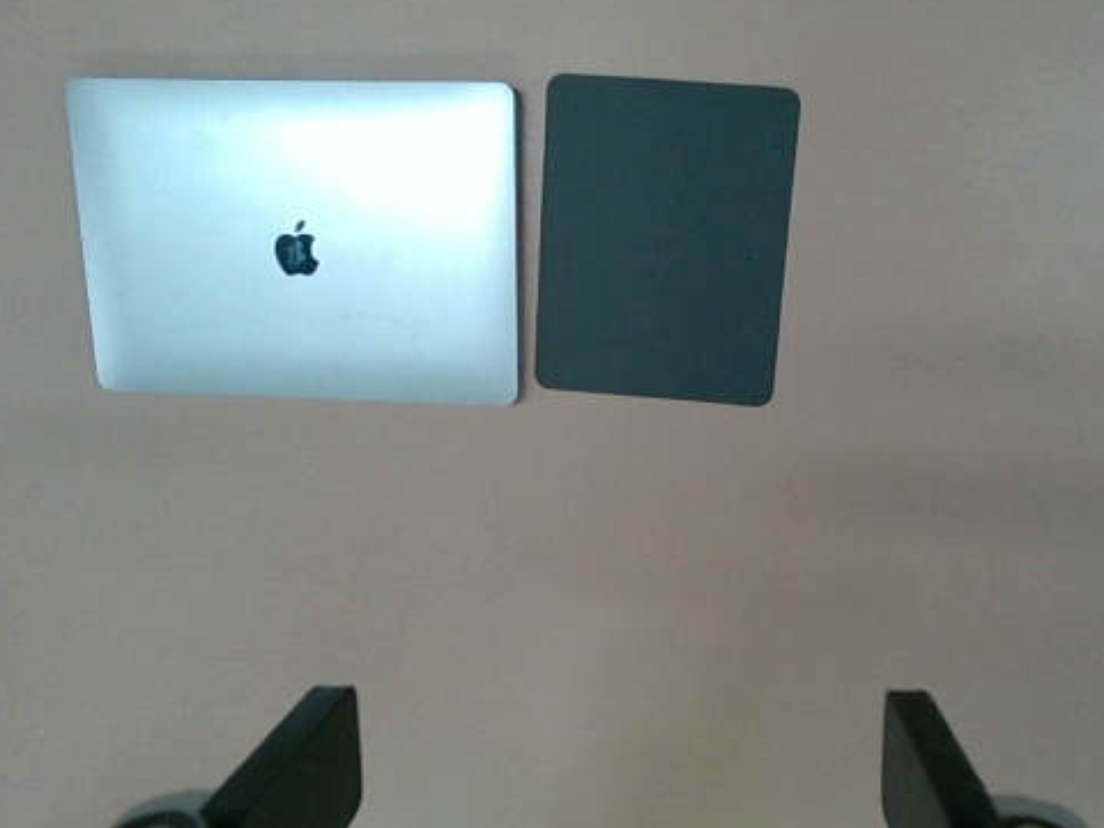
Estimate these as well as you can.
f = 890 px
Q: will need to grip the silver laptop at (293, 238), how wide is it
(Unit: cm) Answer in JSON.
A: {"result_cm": 21.0}
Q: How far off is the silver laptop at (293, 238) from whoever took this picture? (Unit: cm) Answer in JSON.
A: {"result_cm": 59.9}
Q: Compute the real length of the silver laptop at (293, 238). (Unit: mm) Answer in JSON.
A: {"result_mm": 304}
